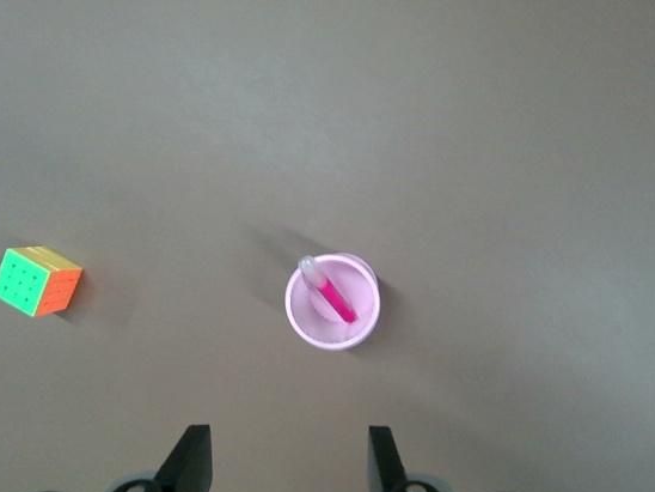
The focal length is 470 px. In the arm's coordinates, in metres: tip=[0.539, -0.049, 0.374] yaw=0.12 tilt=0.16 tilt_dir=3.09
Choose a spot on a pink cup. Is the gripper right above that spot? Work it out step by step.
Pink cup: at (312, 317)
Spot straight below the gripper: (354, 339)
Error right in the image ~ -0.049 m
Error up in the image ~ 0.014 m
Image right, in the arm's axes = (cos(yaw), sin(yaw)) = (cos(0.12), sin(0.12)) = (0.993, 0.120)
Image up, in the arm's axes = (-sin(yaw), cos(yaw)) = (-0.120, 0.993)
Move = error right * image right + error up * image up = -0.049 * (0.993, 0.120) + 0.014 * (-0.120, 0.993) = (-0.050, 0.008) m
New position = tip + move = (0.539, -0.049) + (-0.050, 0.008) = (0.489, -0.041) m
Distance to move = sqrt((-0.050)**2 + 0.008**2) = 0.051 m
Lined up (within 0.02 m)? 0.051 >= 0.02, so no
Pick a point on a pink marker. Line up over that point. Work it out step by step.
Pink marker: at (312, 274)
Spot straight below the gripper: (354, 339)
Error right in the image ~ -0.037 m
Error up in the image ~ 0.062 m
Image right, in the arm's axes = (cos(yaw), sin(yaw)) = (cos(0.12), sin(0.12)) = (0.993, 0.120)
Image up, in the arm's axes = (-sin(yaw), cos(yaw)) = (-0.120, 0.993)
Move = error right * image right + error up * image up = -0.037 * (0.993, 0.120) + 0.062 * (-0.120, 0.993) = (-0.044, 0.057) m
New position = tip + move = (0.539, -0.049) + (-0.044, 0.057) = (0.495, 0.008) m
Distance to move = sqrt((-0.044)**2 + 0.057**2) = 0.072 m
Lined up before the move (within 0.02 m)? 0.072 >= 0.02, so no
